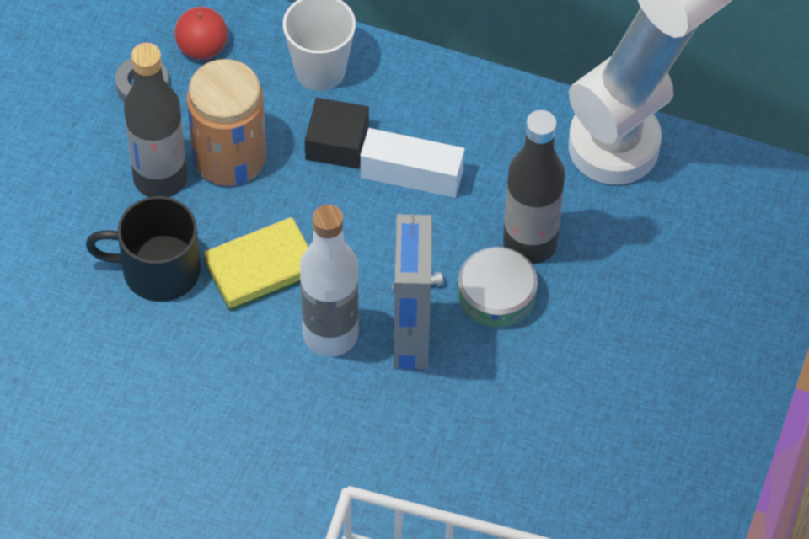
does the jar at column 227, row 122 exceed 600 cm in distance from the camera no
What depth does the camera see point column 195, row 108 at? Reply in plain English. Depth: 298 cm.
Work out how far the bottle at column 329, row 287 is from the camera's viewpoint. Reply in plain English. 286 cm.
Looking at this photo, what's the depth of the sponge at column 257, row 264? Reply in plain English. It's about 301 cm away.
